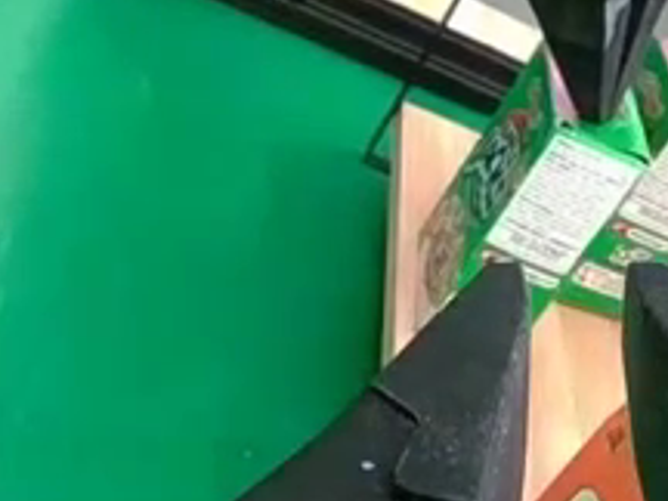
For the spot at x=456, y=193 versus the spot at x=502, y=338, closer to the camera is the spot at x=502, y=338.
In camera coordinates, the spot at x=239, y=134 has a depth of 55.4 centimeters.
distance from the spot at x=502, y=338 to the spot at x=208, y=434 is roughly 33.2 centimeters
